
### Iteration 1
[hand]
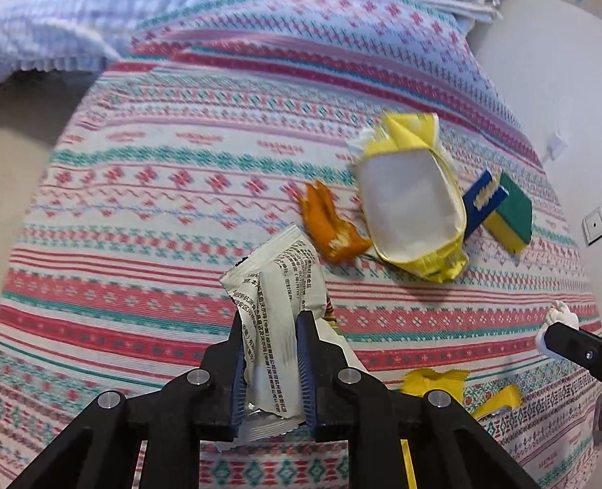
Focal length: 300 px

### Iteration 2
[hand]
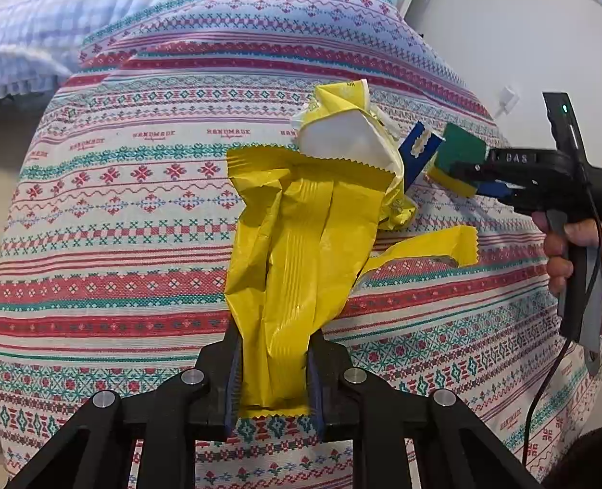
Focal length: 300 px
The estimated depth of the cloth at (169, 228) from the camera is 20 cm.
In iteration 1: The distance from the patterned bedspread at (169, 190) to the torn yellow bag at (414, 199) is 17 cm.
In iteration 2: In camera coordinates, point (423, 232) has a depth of 26 cm.
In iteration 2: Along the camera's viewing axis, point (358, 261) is 11 cm out.
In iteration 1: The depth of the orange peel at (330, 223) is 20 cm.
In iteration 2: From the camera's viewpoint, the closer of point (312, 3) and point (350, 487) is point (350, 487).
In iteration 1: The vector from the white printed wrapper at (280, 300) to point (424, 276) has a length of 12 cm.
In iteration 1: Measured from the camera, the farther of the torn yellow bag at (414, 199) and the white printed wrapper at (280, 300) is the torn yellow bag.
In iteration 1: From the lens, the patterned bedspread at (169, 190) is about 20 cm away.
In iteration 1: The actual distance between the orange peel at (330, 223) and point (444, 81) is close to 28 cm.
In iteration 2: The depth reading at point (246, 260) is 10 cm.
